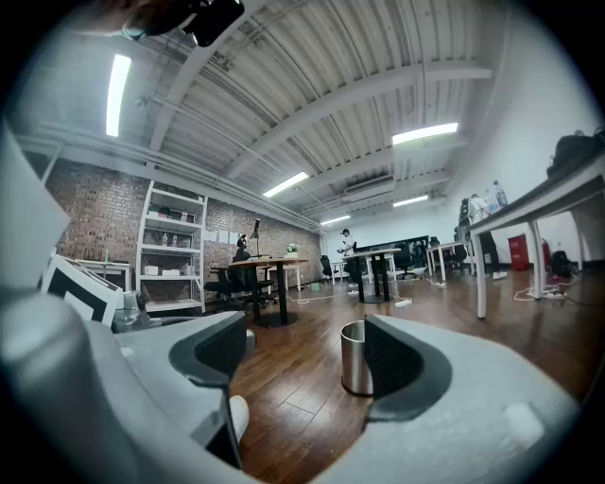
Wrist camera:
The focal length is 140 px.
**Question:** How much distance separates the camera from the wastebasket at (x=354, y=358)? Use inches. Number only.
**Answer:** 18.9

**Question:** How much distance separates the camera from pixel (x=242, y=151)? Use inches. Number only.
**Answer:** 96.0

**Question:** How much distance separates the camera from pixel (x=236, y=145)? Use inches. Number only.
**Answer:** 88.7

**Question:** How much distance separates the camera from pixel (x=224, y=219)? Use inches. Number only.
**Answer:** 120.4

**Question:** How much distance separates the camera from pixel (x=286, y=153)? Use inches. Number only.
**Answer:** 106.1

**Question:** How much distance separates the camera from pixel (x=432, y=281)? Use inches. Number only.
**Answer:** 96.6

